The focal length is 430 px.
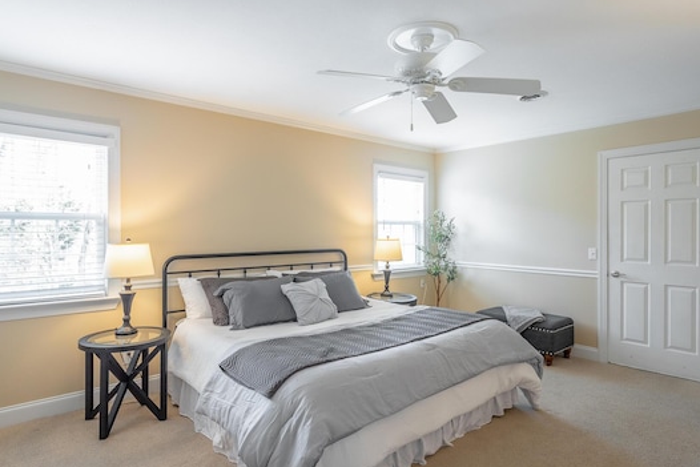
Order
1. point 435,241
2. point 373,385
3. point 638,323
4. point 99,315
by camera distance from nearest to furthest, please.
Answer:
point 373,385 < point 99,315 < point 638,323 < point 435,241

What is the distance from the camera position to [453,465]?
2.63 meters

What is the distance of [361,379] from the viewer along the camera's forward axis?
7.78ft

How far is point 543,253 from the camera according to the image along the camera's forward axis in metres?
5.09

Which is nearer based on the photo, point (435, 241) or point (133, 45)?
point (133, 45)

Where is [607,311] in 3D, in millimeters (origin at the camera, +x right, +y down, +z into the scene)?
(2770, 841, 4573)

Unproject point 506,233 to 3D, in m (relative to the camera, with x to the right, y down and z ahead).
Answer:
(2.00, 0.00, 5.45)

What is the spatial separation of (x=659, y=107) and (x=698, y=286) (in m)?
1.75

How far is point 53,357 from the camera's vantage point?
11.1 ft

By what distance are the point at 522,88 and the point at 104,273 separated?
321 cm

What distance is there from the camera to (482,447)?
2.83 meters

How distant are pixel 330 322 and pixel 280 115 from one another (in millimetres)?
2241

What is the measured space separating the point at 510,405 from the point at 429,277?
9.35ft

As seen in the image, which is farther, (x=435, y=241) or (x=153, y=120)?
(x=435, y=241)

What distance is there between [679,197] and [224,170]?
14.5 ft

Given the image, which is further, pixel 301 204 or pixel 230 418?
pixel 301 204

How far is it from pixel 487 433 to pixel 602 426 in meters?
0.87

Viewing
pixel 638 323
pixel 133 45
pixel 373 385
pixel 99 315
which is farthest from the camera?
pixel 638 323

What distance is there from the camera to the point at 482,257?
5707mm

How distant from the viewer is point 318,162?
4.95m

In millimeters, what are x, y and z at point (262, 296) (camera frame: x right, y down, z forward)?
(-711, 511, 3570)

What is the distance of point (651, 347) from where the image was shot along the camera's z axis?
4277mm

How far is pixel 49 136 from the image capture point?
131 inches
